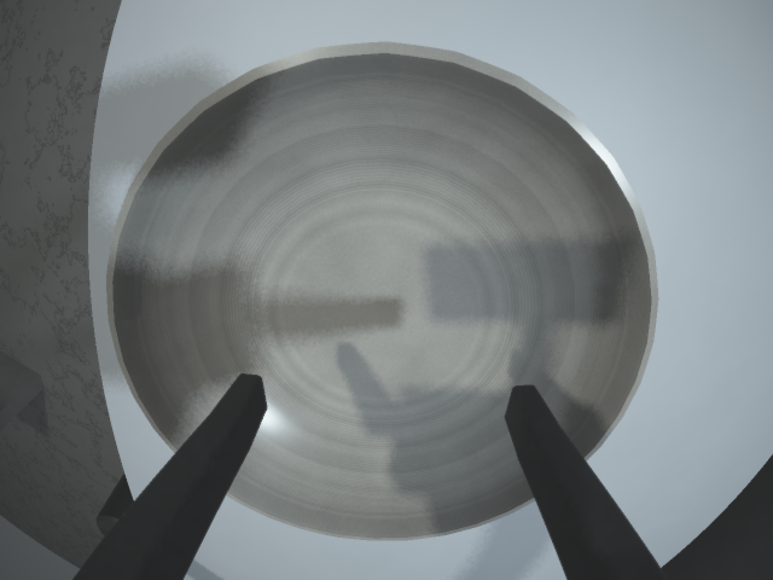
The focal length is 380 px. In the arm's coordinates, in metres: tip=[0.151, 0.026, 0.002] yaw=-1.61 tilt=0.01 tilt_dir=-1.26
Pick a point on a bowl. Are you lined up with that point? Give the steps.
Bowl: pixel (382, 283)
Where the gripper would land: (388, 306)
Offset right in the image ≈ -0.003 m
Offset up in the image ≈ 0.010 m
Image right, in the arm's axes = (cos(yaw), sin(yaw)) = (cos(-1.61), sin(-1.61)) = (-0.039, -0.999)
Image up, in the arm's axes = (-sin(yaw), cos(yaw)) = (0.999, -0.039)
Move = offset right × image right + offset up × image up = -0.003 × (-0.039, -0.999) + 0.010 × (0.999, -0.039) = (0.010, 0.003) m
New position = tip + move = (0.151, 0.026) + (0.010, 0.003) = (0.161, 0.029) m
Distance to move = √(0.010² + 0.003²) = 0.010 m
Lined up (within 0.02 m)? 0.010 < 0.02, so yes
